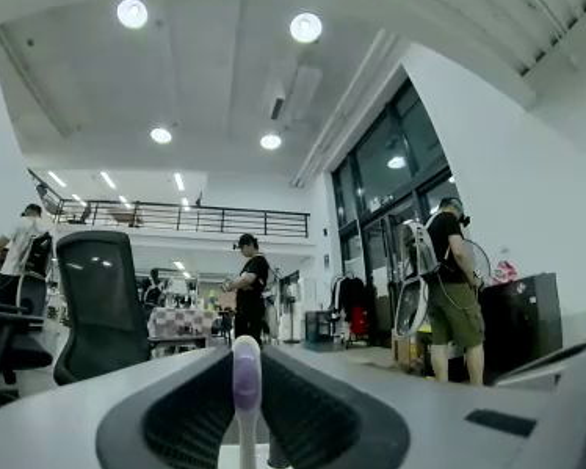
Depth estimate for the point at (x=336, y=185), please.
Depth: 684.7 centimetres.
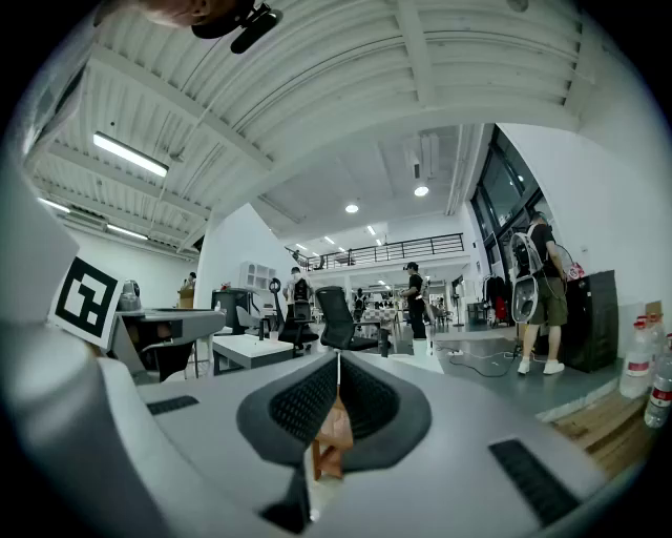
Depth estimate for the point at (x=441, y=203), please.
Depth: 614.4 centimetres.
